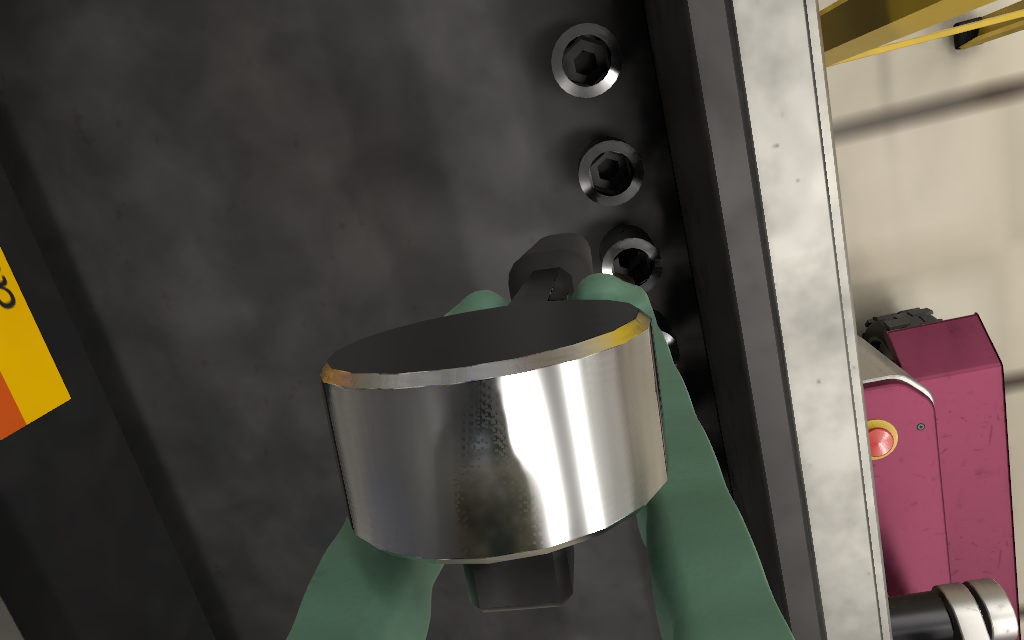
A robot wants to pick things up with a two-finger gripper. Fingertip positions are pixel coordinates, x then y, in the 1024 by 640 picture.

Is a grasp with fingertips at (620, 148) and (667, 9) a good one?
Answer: No

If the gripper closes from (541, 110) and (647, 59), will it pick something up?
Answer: Yes

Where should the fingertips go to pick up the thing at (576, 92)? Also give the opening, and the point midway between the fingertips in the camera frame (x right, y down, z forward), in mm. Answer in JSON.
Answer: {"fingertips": [[533, 46], [636, 82]], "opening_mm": 53, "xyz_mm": [36, -125, 335]}

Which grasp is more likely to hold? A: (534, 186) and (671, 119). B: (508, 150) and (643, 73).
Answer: A

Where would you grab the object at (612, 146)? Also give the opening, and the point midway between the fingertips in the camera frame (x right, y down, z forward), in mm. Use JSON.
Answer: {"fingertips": [[563, 193], [653, 140]], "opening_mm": 52, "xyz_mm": [49, -78, 349]}

